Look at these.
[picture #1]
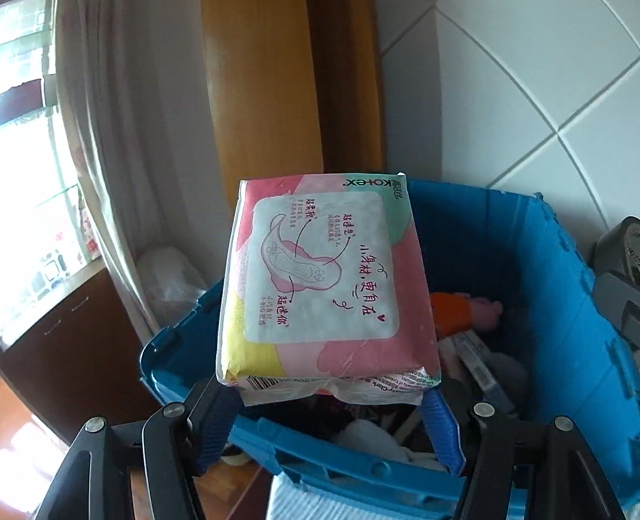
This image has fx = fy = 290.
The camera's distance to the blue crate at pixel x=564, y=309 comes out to 26.1 centimetres.
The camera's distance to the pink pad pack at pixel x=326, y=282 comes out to 8.5 centimetres.
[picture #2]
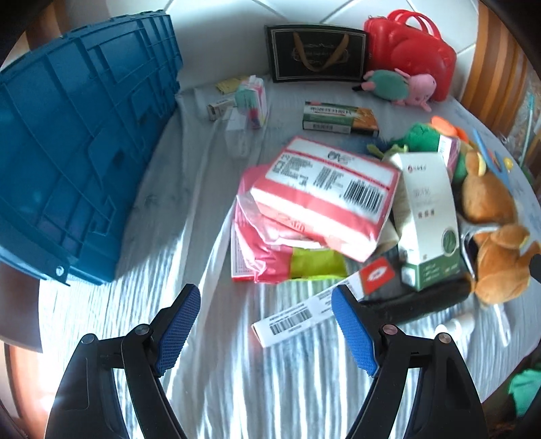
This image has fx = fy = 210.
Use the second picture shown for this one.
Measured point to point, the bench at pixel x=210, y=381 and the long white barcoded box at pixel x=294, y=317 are 11.7 centimetres apart.
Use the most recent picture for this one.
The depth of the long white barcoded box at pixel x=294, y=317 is 20.1 centimetres.
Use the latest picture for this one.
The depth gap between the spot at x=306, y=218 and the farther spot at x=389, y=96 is 19.8 centimetres.
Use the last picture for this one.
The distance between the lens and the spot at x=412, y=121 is 35.0 centimetres.
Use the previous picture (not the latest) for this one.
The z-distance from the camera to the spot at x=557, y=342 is 26.0 centimetres.
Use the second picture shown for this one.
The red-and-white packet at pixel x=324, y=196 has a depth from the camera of 16.4 centimetres.
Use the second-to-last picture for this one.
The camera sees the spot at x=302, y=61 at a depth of 51.3 centimetres.
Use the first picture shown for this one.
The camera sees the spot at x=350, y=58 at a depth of 51.0 centimetres.
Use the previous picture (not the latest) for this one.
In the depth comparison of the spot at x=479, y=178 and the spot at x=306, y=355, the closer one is the spot at x=306, y=355.
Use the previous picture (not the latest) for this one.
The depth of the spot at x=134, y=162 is 98.7 centimetres.
